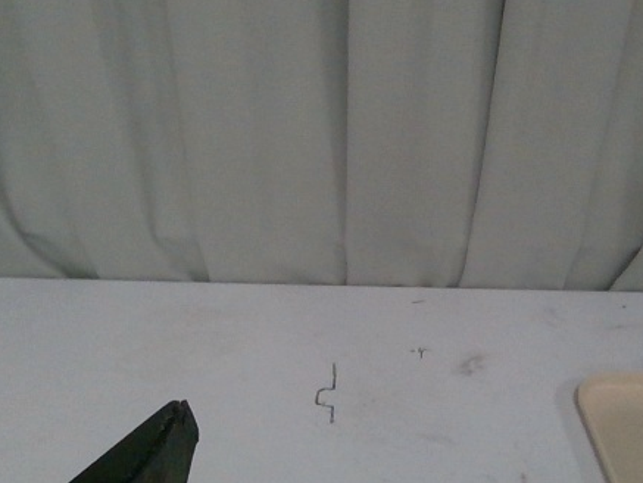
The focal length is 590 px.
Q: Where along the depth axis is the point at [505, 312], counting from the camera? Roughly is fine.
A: About 0.57 meters from the camera.
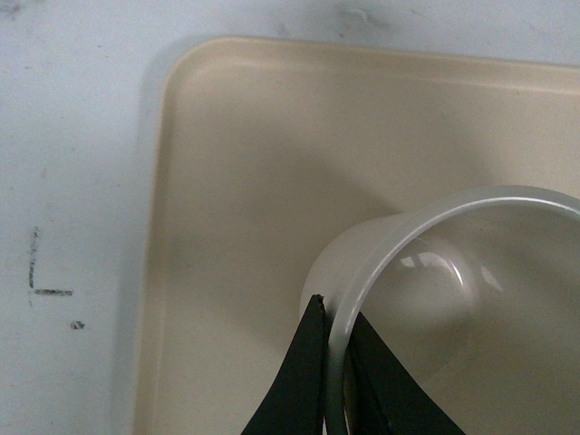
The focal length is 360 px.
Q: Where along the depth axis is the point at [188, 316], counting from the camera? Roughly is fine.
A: About 0.16 meters from the camera.
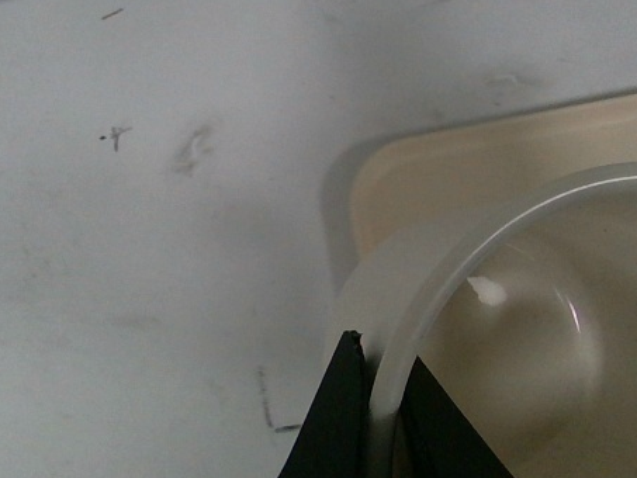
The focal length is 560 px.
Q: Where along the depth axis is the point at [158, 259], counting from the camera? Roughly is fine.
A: About 0.29 meters from the camera.
